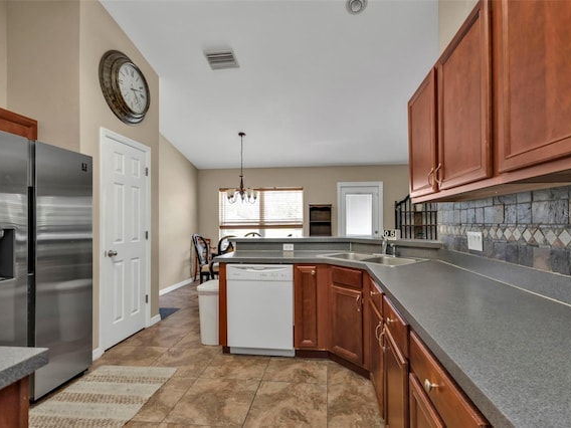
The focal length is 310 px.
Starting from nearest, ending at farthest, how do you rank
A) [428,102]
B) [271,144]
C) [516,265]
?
[516,265]
[428,102]
[271,144]

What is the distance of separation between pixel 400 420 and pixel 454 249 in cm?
122

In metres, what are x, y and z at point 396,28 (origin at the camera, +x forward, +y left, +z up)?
(3.01, -1.07, 1.79)

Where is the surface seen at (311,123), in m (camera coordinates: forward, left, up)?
(4.92, -0.40, 1.45)

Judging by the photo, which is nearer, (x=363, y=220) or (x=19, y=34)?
(x=19, y=34)

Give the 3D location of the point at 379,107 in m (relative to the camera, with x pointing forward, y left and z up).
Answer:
(4.41, -1.33, 1.52)

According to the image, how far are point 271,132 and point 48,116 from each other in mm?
3229

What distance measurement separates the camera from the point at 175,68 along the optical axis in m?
3.63

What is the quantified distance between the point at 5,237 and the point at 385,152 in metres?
5.74

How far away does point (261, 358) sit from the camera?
2.66m

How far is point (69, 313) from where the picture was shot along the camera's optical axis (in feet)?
7.16

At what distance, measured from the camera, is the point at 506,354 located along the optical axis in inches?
29.3

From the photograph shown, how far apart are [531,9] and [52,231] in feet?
8.66

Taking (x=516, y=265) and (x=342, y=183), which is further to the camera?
(x=342, y=183)

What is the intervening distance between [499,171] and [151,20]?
3277 millimetres

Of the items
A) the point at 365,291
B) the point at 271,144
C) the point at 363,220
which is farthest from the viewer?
the point at 363,220

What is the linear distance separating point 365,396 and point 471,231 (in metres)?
1.26

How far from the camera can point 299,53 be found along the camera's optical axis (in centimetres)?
337

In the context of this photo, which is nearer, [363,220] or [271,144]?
[271,144]

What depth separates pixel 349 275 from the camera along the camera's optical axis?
2.35 m

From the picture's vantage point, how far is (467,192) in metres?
1.38

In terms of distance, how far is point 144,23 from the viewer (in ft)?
9.88

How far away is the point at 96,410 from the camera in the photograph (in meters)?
1.90
